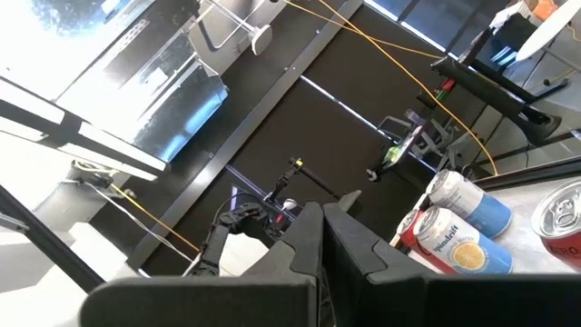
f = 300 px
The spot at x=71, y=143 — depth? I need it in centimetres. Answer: 162.7
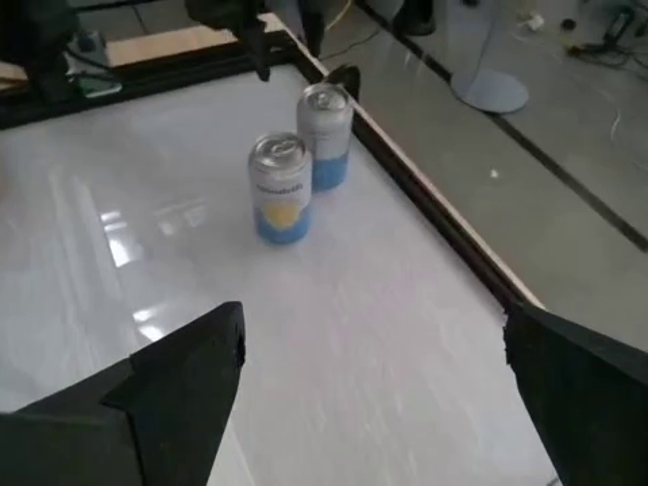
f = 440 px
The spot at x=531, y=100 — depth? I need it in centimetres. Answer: 230.5
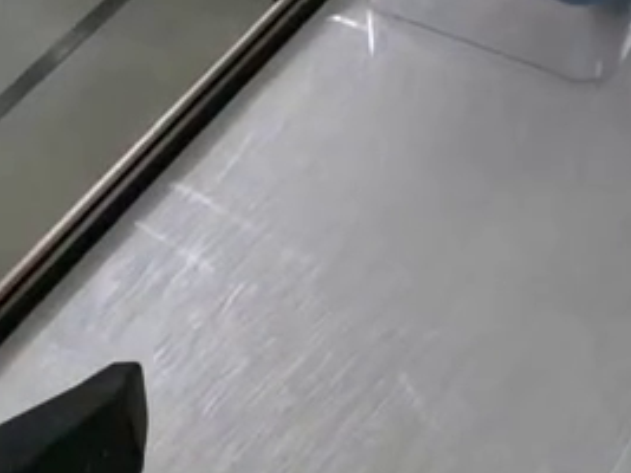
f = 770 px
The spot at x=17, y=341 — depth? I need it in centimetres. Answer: 56.4
